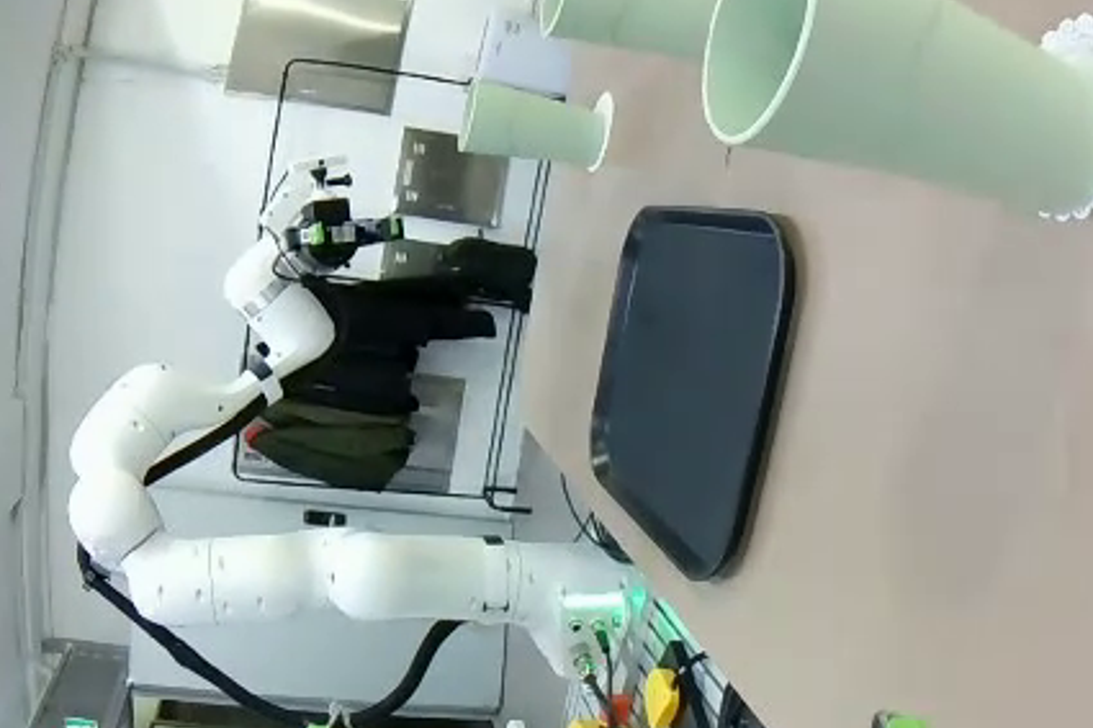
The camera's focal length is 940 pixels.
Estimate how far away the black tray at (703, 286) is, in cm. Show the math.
Physical size ≈ 26.3 cm
Opposite edges: (659, 542), (720, 211)
Apparent size = √((720 − 659)² + (542 − 211)²) = 337 px
Depth = focal length × physical size ÷ apparent size = 940 × 26.3 ÷ 337 = 73.4 cm
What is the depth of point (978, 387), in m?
0.41
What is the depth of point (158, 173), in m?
3.89
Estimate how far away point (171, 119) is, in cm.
381.9
